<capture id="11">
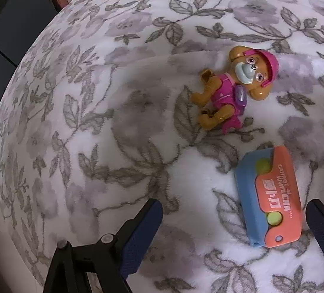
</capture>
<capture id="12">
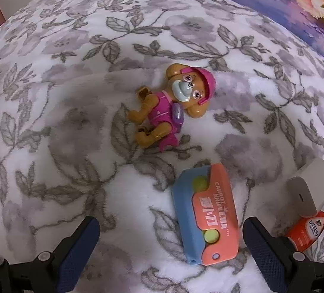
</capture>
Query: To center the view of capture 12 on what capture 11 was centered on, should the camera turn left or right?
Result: Left
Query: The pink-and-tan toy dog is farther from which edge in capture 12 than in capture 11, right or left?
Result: Right
